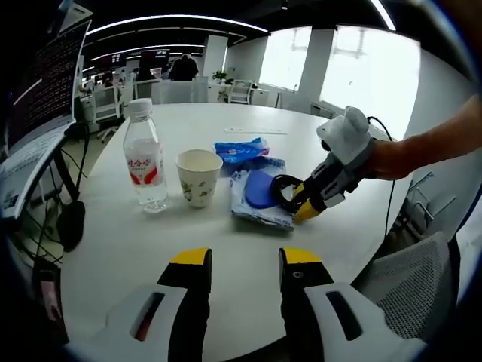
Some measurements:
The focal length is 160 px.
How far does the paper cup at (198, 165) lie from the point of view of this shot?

26.6cm

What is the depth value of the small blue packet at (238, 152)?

38.2cm

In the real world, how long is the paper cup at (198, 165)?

9.0cm

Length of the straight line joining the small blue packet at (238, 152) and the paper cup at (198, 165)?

13.9cm

